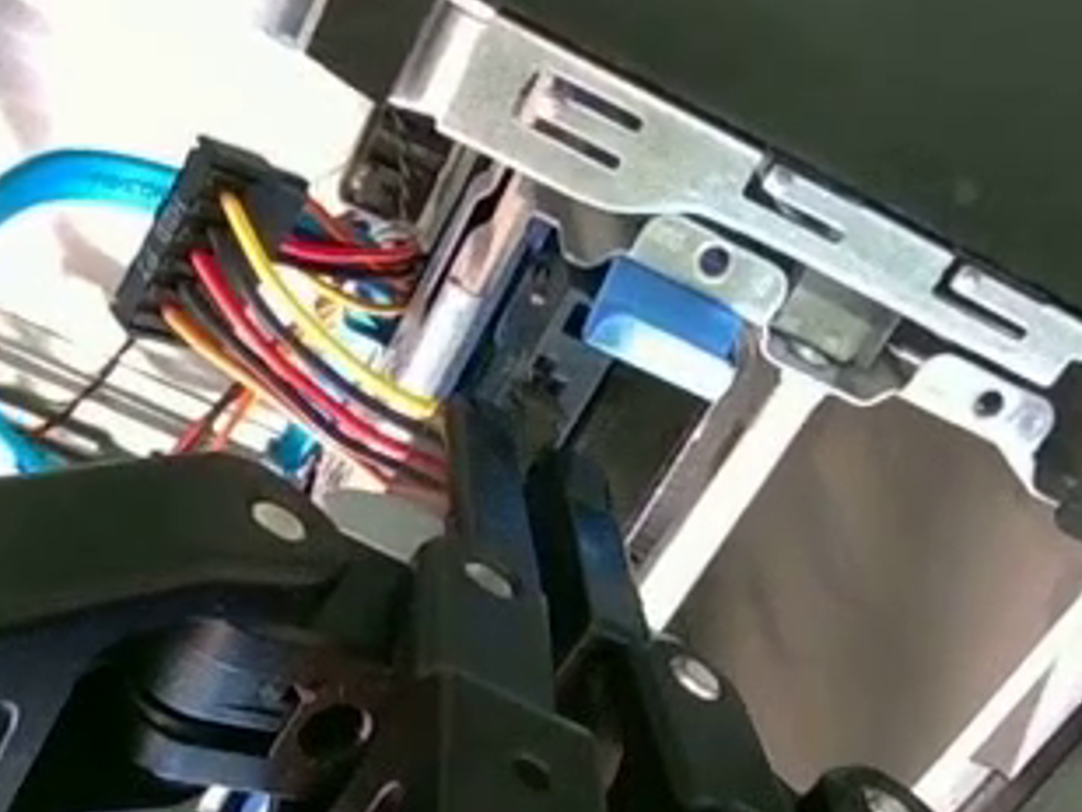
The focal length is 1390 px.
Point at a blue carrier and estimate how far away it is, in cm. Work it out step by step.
Location: (660, 330)
Edges: (593, 295), (737, 359)
Size in pixels = √((737 - 593)² + (359 - 295)²) = 158 px
Real size ≈ 1.7 cm
Distance = focal length · real size / size in pixels = 1390 · 1.7 / 158 = 15.0 cm
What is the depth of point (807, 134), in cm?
12.6
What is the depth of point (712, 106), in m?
0.125
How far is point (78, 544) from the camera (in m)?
0.098
